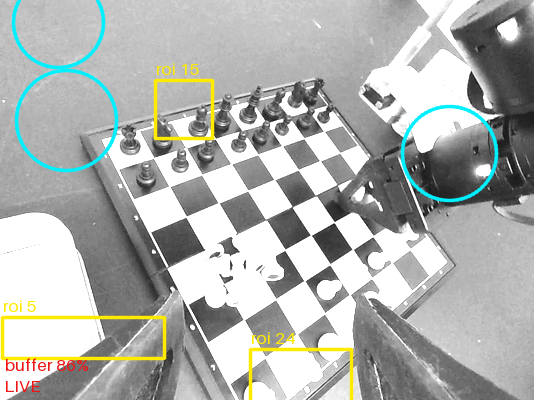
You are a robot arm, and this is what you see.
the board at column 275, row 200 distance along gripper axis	21cm
